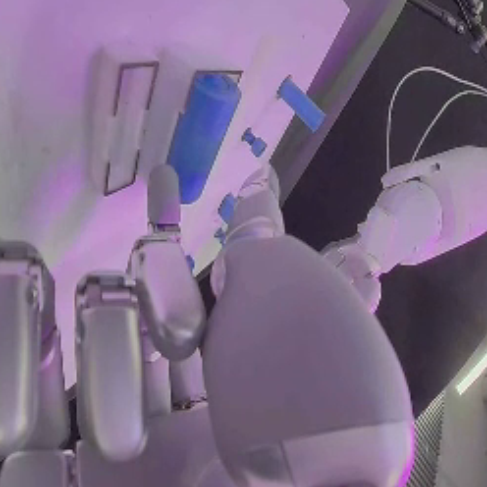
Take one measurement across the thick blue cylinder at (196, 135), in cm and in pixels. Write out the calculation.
Real size ≈ 2.2 cm
Edge pixels: (177, 128), (219, 145)
Size in pixels = √((219 − 177)² + (145 − 128)²) = 45 px
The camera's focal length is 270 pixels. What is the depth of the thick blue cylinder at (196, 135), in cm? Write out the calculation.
Distance = focal length × real size / size in pixels = 270 × 2.2 / 45 = 13.2 cm
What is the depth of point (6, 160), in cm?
7.9
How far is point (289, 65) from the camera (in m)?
0.204
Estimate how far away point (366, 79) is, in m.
0.532
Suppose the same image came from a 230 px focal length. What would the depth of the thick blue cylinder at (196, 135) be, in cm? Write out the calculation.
Distance = focal length × real size / size in pixels = 230 × 2.2 / 45 = 11.2 cm
